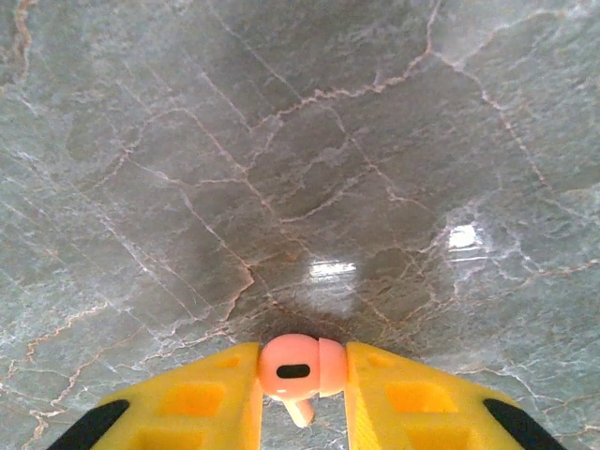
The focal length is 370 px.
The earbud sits 9 cm from the camera.
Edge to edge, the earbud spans 2 cm.
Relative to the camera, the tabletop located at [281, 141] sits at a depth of 7 cm.
